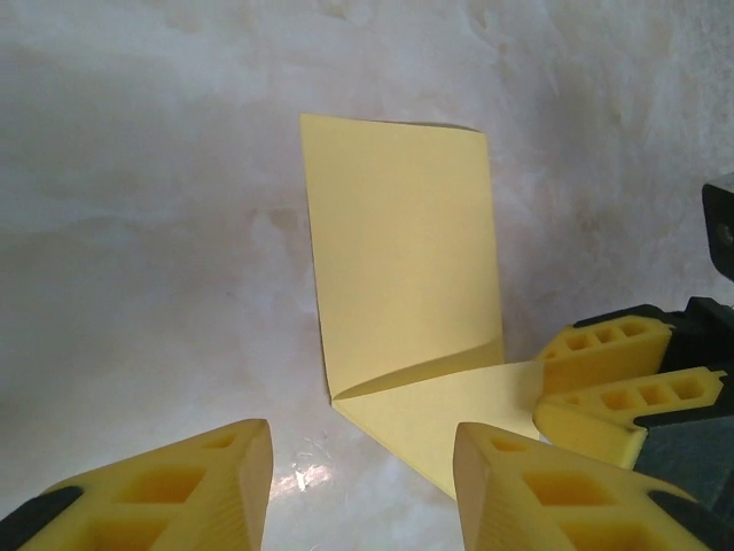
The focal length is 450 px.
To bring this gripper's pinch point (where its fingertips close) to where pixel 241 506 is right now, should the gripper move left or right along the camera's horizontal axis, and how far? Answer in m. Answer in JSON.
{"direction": "left", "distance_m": 0.020}

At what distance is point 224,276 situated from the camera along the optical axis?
13.1 centimetres

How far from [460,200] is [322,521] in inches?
5.44

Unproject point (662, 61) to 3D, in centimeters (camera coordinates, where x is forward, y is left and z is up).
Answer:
(35.7, -24.3, 17.4)

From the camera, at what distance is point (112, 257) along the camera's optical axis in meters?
0.113

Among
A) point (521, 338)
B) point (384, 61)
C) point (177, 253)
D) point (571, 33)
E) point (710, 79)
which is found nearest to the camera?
point (177, 253)

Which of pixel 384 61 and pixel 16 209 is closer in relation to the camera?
pixel 16 209

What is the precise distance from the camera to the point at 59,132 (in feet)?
0.348

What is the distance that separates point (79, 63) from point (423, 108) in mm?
122

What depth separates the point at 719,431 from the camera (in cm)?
14.7

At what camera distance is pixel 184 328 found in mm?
124

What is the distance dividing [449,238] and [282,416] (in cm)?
10.1

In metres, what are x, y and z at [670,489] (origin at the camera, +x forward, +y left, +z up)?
(0.065, -0.046, -0.031)

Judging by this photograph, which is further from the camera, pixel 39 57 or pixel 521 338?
pixel 521 338

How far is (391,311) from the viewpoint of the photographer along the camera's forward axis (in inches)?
6.81

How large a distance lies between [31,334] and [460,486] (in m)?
0.101

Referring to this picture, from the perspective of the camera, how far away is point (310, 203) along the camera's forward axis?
15.0 cm

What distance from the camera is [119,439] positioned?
114 mm

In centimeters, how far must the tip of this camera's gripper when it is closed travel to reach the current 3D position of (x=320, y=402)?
6.1

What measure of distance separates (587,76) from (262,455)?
294mm

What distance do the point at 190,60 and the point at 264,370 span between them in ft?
0.303

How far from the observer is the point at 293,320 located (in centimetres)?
14.6

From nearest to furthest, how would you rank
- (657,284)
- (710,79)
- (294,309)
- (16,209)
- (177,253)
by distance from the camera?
(16,209), (177,253), (294,309), (657,284), (710,79)

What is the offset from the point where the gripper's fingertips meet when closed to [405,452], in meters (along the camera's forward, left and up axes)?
(0.084, -0.017, -0.034)

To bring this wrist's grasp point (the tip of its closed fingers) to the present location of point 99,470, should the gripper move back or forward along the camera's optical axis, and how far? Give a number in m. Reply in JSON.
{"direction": "back", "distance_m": 0.023}

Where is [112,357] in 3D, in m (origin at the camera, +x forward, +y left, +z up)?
(0.113, 0.062, -0.020)

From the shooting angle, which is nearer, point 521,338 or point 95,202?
point 95,202
